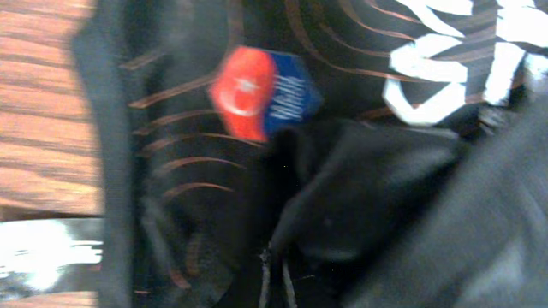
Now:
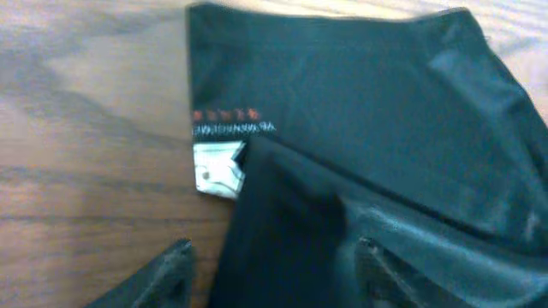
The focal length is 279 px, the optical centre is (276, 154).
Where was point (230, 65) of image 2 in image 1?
out of view
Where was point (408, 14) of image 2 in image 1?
out of view
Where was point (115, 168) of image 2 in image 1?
out of view
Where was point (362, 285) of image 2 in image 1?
on the gripper
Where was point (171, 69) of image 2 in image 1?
out of view
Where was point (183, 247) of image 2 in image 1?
on the gripper
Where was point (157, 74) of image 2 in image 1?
out of view
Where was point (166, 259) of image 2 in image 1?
on the gripper
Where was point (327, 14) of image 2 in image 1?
out of view
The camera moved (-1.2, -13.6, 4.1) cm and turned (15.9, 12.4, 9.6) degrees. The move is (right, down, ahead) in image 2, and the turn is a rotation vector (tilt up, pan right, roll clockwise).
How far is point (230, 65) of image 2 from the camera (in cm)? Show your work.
In image 1: out of view, so can't triangulate
Depth by eye ≈ 12.6 cm
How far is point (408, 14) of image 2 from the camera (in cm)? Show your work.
In image 1: out of view, so can't triangulate
Depth by eye ≈ 16.9 cm
